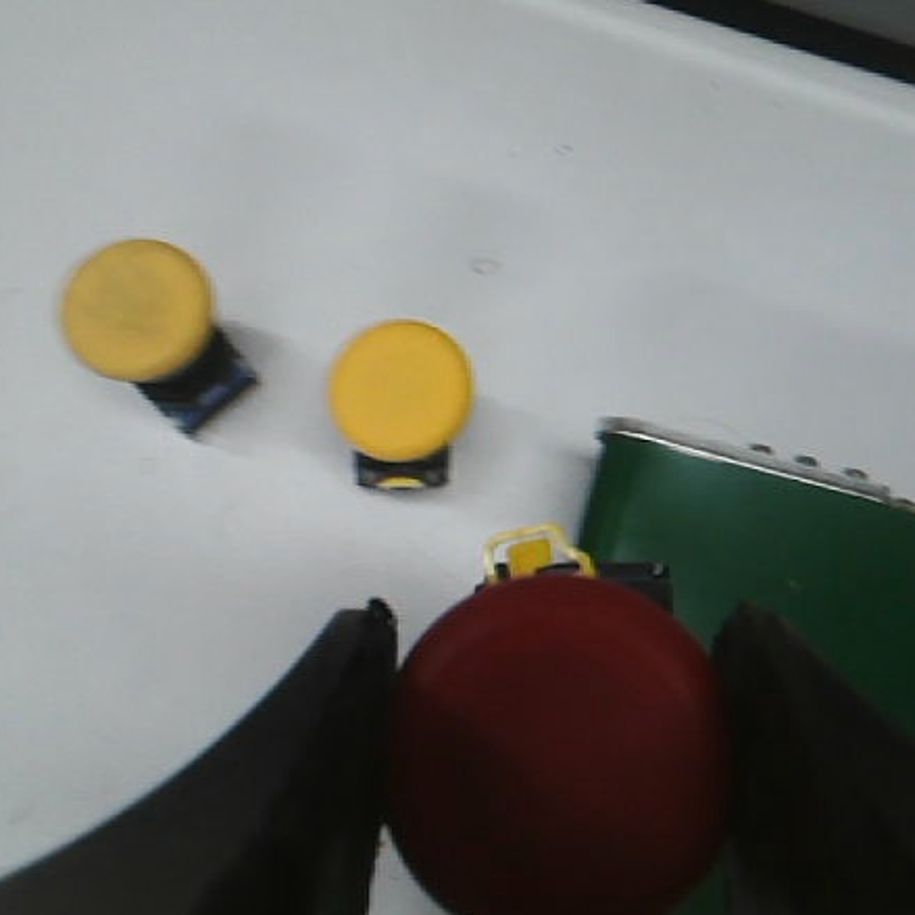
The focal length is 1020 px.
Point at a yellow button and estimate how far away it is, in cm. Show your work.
Pixel: (136, 311)
Opposite edges: (137, 240), (137, 380)
Apparent span = 380 - 240 = 140 px
Real span ≈ 3.7 cm
Distance = focal length * real span / apparent span = 1020 * 3.7 / 140 = 27.0 cm
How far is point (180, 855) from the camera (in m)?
0.071
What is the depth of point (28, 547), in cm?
31.8
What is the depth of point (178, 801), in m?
0.079
